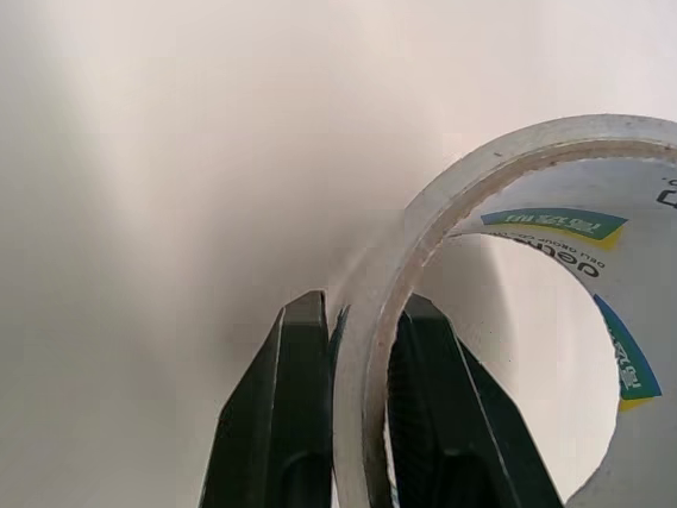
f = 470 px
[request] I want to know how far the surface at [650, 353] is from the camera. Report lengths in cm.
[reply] 10.8 cm.
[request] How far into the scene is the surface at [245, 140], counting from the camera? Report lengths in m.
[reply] 0.118 m.
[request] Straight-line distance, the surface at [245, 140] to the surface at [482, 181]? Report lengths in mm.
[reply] 69 mm.
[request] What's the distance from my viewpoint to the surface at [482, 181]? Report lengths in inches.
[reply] 2.7 in.
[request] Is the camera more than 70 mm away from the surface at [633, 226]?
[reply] Yes.
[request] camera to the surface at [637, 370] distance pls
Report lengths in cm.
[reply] 11.2 cm.
